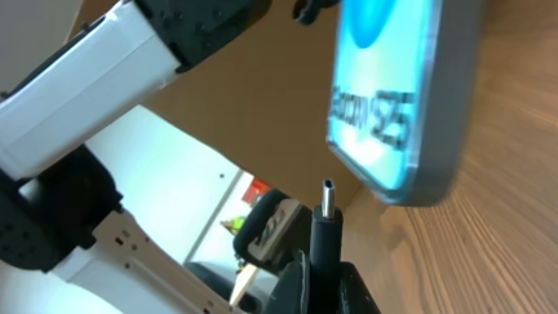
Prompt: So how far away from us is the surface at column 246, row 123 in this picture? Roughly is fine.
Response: 93 cm.

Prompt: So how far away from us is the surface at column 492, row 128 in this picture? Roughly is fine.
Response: 53 cm.

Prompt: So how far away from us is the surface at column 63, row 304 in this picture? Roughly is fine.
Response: 271 cm.

